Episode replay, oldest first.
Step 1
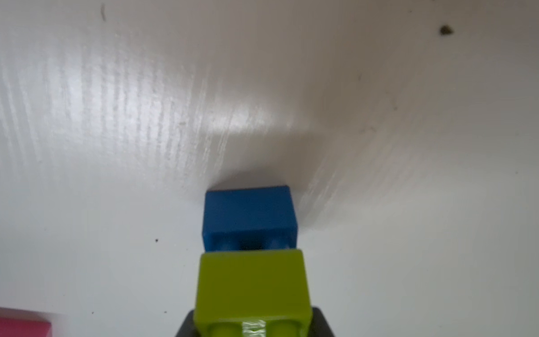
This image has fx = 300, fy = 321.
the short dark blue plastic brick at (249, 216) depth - 104 mm
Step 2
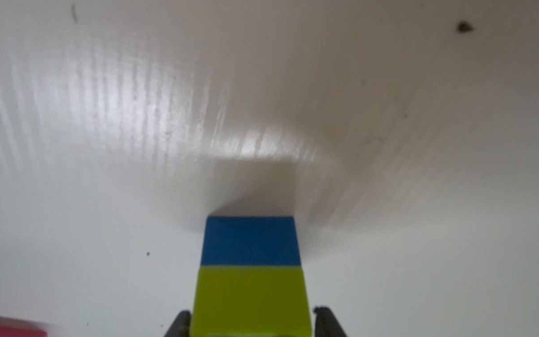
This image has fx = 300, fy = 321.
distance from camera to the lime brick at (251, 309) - 84 mm
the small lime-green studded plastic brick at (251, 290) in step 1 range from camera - 85 mm
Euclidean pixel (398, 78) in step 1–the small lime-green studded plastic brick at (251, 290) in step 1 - 75 mm
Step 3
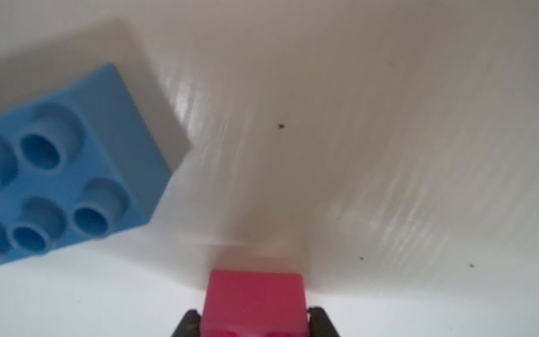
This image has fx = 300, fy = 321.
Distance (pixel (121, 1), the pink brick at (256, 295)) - 81 mm
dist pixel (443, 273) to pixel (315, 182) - 58 mm
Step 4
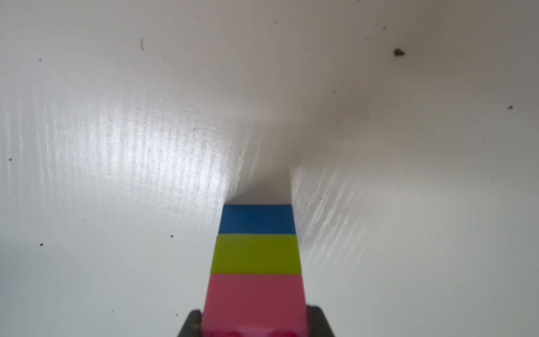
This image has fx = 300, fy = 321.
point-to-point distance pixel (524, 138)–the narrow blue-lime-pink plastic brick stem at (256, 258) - 119 mm
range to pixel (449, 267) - 159 mm
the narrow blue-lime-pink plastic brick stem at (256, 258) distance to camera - 105 mm
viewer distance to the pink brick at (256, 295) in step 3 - 92 mm
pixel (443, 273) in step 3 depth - 108 mm
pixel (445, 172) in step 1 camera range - 125 mm
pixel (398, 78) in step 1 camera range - 98 mm
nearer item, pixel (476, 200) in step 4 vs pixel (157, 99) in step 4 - Pixel (157, 99) in step 4
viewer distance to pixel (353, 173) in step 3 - 88 mm
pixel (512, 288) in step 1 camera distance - 187 mm
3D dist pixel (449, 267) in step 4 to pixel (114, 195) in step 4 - 166 mm
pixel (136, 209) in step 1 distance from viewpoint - 111 mm
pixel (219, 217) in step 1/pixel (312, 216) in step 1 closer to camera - Pixel (219, 217) in step 1
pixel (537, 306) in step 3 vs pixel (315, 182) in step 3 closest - Pixel (315, 182) in step 3
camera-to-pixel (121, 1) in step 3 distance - 62 mm
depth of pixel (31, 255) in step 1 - 116 mm
